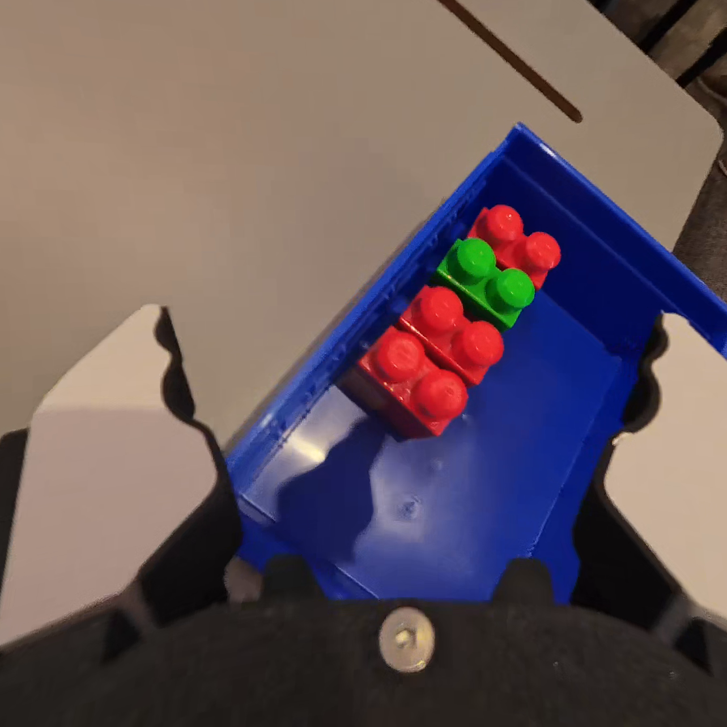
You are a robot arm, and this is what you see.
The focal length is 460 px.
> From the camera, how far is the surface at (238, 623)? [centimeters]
5 cm
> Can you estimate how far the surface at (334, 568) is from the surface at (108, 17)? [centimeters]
42 cm
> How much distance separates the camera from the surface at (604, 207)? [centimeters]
28 cm
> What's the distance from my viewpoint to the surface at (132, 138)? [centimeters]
32 cm
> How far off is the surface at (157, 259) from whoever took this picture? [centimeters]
31 cm
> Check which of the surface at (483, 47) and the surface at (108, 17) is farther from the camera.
the surface at (483, 47)
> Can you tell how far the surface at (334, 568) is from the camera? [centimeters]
29 cm
